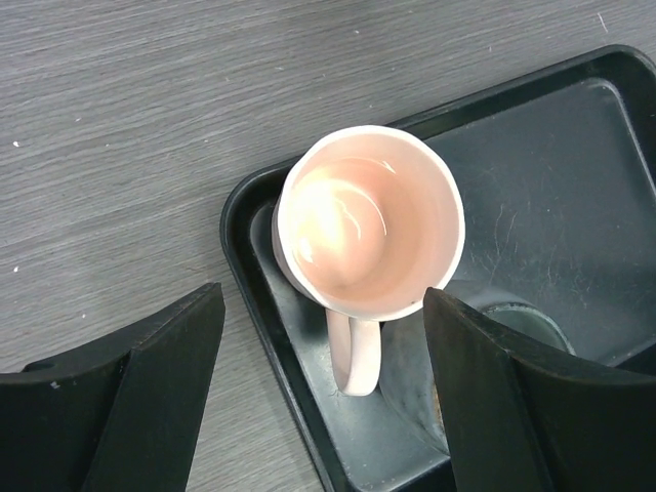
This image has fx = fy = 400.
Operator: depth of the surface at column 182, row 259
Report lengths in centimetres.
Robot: 24.7
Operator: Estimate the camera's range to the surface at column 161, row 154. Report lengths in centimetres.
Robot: 24.7
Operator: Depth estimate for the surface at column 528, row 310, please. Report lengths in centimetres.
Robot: 19.4
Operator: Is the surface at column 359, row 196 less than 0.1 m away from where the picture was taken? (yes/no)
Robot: No
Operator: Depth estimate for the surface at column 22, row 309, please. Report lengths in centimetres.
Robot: 22.8
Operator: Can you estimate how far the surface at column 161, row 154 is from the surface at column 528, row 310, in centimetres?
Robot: 22.5
